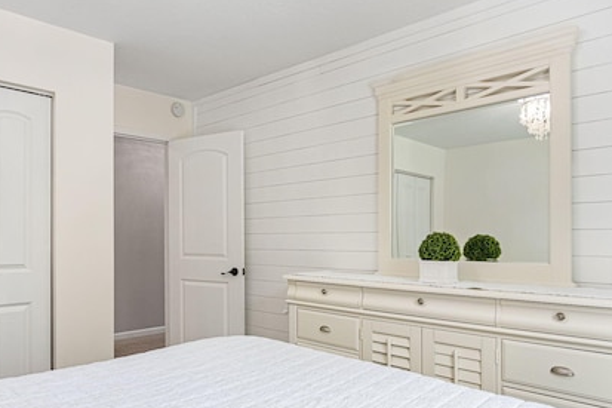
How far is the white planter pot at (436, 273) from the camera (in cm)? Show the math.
Endpoints: (419, 271), (458, 273)
Real size: about 21.5 cm
Apparent size = sqrt((458 - 419)^2 + (273 - 271)^2) = 39 px
Focal length: about 470 px
Distance from the camera = focal length * real size / apparent size = 470 * 21.5 / 39 = 259.1 cm
